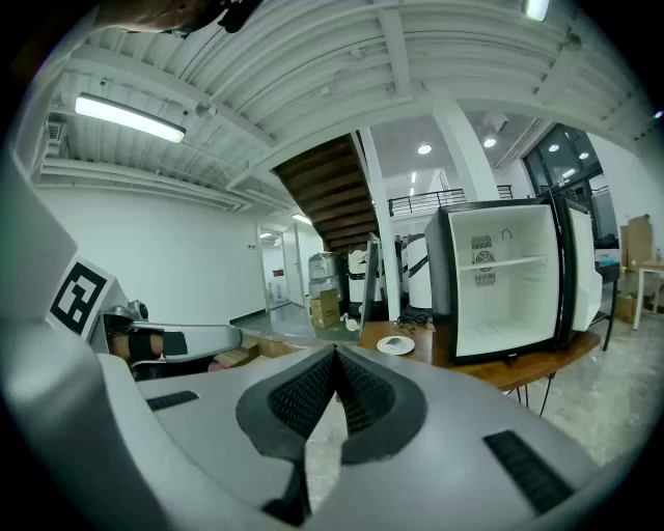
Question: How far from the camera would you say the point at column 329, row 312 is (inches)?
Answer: 109.9 inches

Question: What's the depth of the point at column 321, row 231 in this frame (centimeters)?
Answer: 436.1 centimeters

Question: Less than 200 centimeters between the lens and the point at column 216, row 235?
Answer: no

